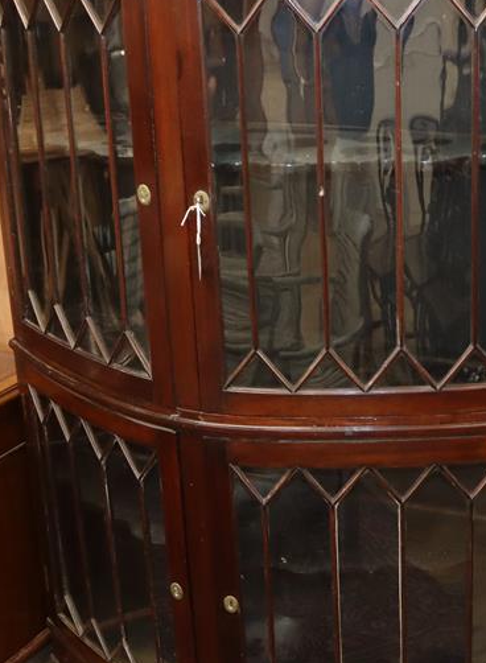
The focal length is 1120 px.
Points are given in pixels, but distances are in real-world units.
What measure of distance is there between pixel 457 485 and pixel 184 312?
480 mm

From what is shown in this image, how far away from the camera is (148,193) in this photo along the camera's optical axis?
161cm

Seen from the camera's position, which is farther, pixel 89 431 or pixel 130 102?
pixel 89 431

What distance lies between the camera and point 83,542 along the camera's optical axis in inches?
79.0

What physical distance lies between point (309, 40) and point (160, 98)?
0.74ft

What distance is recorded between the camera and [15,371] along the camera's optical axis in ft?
7.32

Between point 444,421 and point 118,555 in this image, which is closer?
point 444,421

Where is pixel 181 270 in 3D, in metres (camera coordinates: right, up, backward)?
(-0.09, 0.09, -1.62)

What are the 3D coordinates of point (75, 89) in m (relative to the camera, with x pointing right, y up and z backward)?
(-0.25, 0.36, -1.68)

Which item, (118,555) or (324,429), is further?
(118,555)

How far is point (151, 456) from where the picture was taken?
178cm

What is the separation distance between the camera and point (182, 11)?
59.0 inches

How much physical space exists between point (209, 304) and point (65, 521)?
64 cm

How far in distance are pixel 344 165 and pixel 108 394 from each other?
0.55 metres

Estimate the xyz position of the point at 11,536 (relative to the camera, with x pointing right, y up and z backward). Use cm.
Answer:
(-45, -40, -218)

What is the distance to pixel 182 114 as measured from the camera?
1545 mm

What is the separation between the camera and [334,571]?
1.71 meters

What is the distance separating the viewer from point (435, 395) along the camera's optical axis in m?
1.59

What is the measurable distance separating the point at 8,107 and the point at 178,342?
0.52 m

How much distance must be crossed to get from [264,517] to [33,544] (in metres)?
0.70

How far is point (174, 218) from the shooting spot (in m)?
1.60
